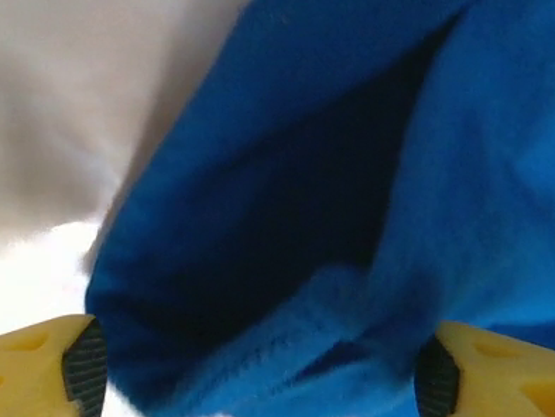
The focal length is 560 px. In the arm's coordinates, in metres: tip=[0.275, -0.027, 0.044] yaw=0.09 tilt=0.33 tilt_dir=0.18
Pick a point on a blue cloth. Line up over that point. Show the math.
Blue cloth: pixel (452, 120)
Spot straight below the gripper: (261, 346)
Error right in the image ≈ 0.038 m
Error up in the image ≈ 0.034 m
Image right, in the arm's axes = (cos(yaw), sin(yaw)) = (cos(0.09), sin(0.09)) = (0.996, 0.090)
Image up, in the arm's axes = (-sin(yaw), cos(yaw)) = (-0.090, 0.996)
Move = error right * image right + error up * image up = 0.038 * (0.996, 0.090) + 0.034 * (-0.090, 0.996) = (0.035, 0.037) m
New position = tip + move = (0.275, -0.027) + (0.035, 0.037) = (0.310, 0.010) m
Distance to move = sqrt(0.035^2 + 0.037^2) = 0.051 m
Lined up before the move (within 0.02 m)? 0.051 >= 0.02, so no
